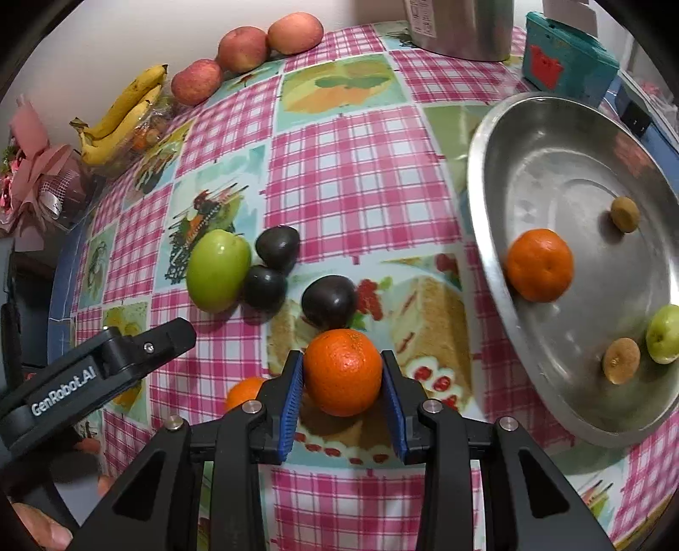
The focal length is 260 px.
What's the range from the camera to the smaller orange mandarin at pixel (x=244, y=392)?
11.5 centimeters
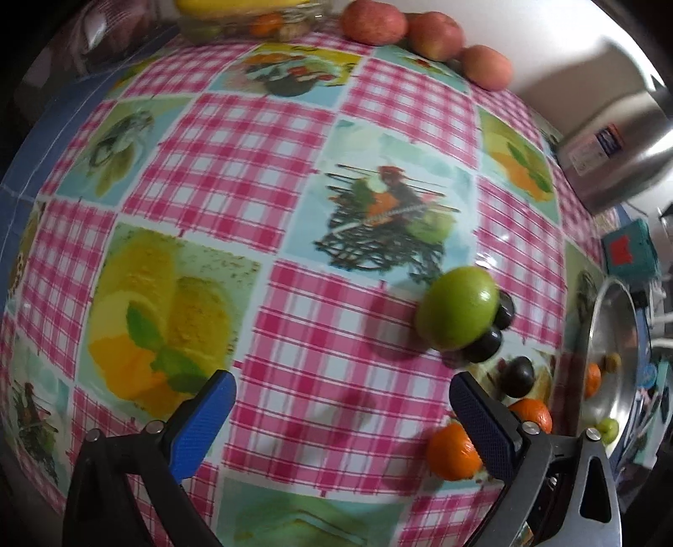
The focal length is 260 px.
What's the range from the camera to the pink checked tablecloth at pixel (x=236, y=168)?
14.2 centimeters
